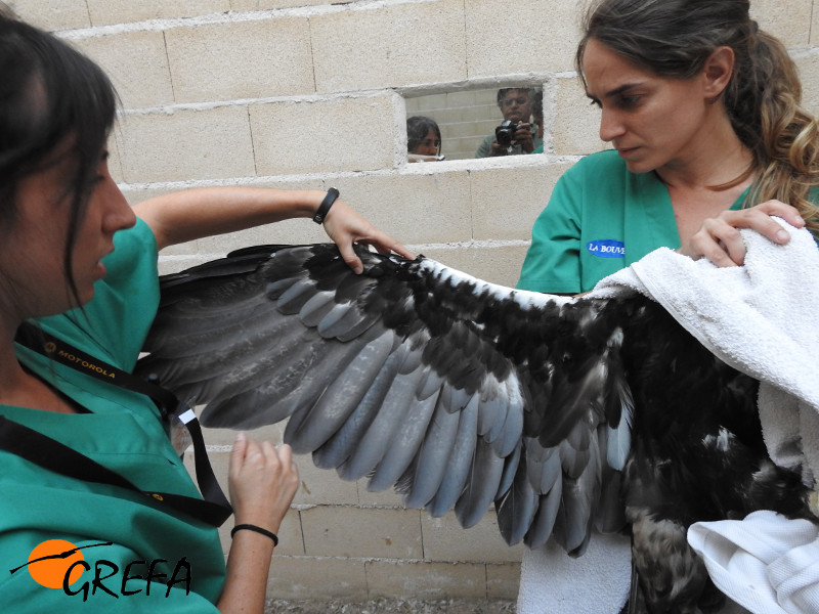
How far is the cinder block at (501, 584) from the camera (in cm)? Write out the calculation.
Opposite edges: (503, 564), (503, 599)
True size ≈ 14.1 cm
Size in the image = 599 - 564 = 35 px
Focal length ≈ 570 px
Depth = focal length × true size / size in the image = 570 × 14.1 / 35 = 229.6 cm
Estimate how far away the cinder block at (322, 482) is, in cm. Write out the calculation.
Opposite edges: (295, 497), (358, 497)
True size ≈ 24.8 cm
Size in the image = 358 - 295 = 63 px
Depth = focal length × true size / size in the image = 570 × 24.8 / 63 = 224.4 cm
